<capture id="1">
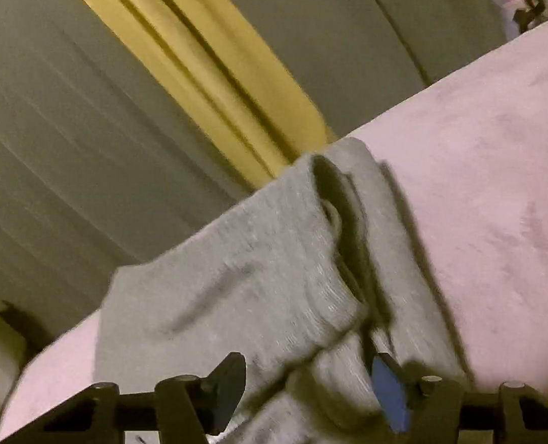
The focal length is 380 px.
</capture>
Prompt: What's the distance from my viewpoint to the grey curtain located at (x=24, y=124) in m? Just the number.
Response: 1.056

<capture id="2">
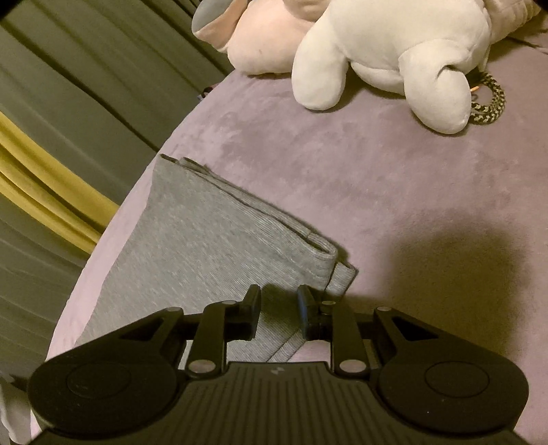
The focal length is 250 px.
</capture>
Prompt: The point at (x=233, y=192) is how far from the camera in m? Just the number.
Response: 0.253

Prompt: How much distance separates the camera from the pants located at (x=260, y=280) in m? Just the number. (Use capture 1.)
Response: 0.255

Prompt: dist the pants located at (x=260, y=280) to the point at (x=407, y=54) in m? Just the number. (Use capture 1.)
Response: 1.064

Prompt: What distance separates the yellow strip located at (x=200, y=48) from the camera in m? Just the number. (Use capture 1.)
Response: 1.060

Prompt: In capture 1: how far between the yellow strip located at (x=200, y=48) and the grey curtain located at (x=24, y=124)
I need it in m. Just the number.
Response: 0.643

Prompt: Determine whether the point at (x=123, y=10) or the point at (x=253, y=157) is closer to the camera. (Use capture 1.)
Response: point at (x=123, y=10)

